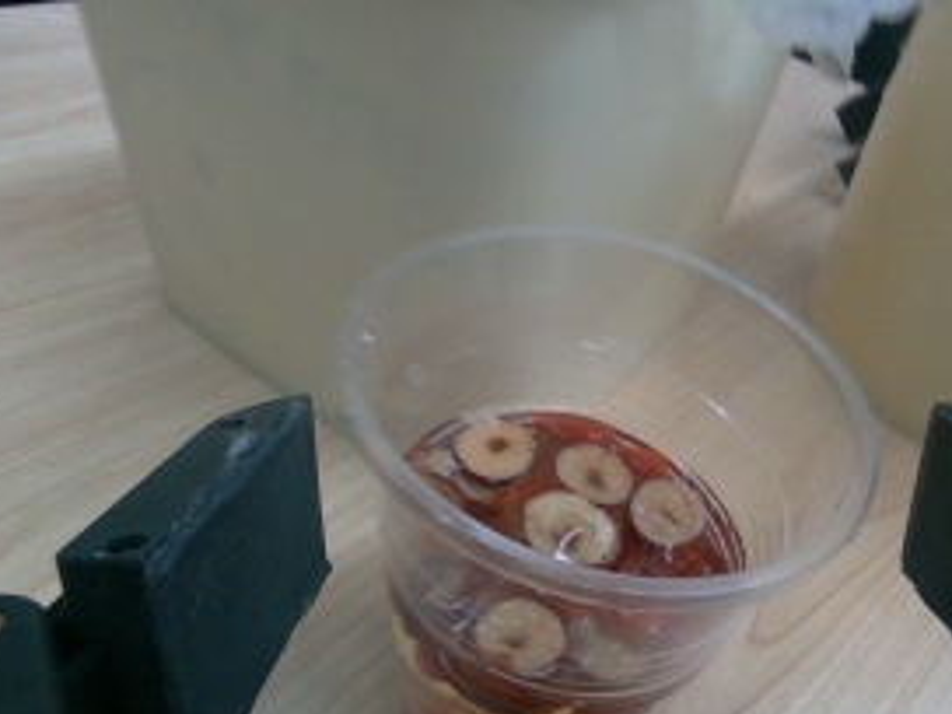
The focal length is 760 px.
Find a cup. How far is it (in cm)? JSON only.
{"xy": [603, 358], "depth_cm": 13.6}
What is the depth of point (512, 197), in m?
0.144
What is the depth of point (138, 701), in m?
0.065
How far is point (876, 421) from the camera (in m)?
0.255
